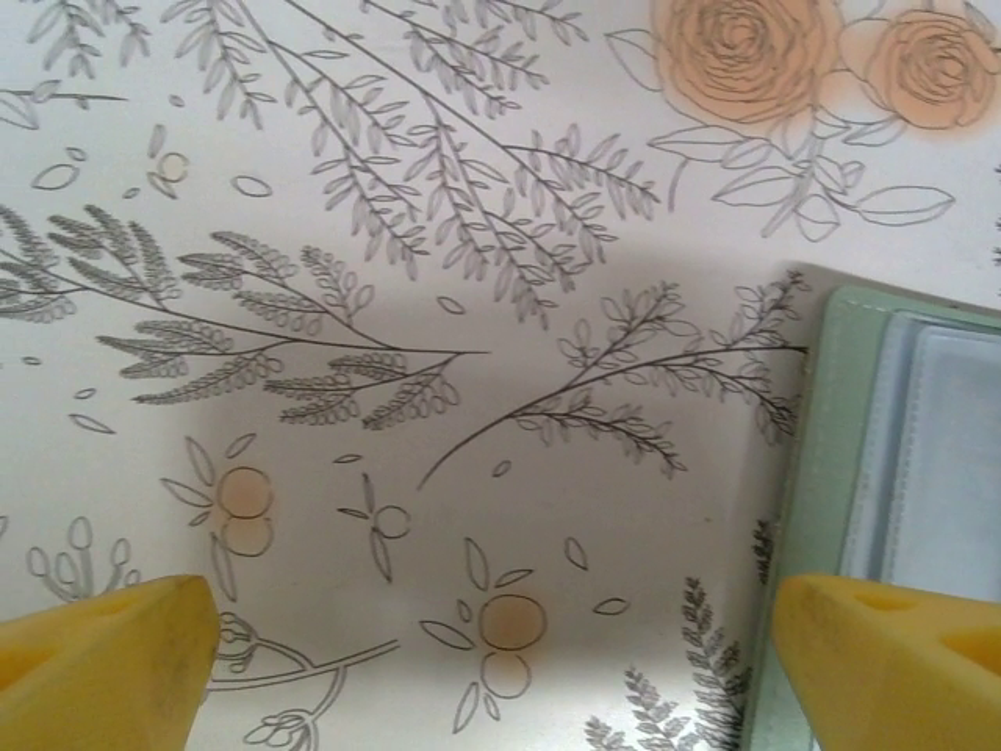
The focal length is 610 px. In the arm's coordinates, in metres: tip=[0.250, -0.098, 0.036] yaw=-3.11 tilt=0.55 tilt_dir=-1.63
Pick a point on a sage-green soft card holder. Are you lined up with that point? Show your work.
Sage-green soft card holder: pixel (870, 363)
Spot straight below the gripper: (510, 565)
Gap right in the picture ≈ 0.074 m
Gap up in the picture ≈ 0.039 m
Picture right, in the arm's axes = (cos(yaw), sin(yaw)) = (cos(-3.11), sin(-3.11)) = (-1.000, -0.032)
Picture up, in the arm's axes = (-sin(yaw), cos(yaw)) = (0.032, -1.000)
Move = gap right × picture right + gap up × picture up = 0.074 × (-1.000, -0.032) + 0.039 × (0.032, -1.000) = (-0.073, -0.041) m
Goal = tip + move = (0.250, -0.098) + (-0.073, -0.041) = (0.177, -0.139) m
Length of the move = √((-0.073)² + (-0.041)²) = 0.084 m
Lined up (within 0.02 m)? 0.084 ≥ 0.02, so no
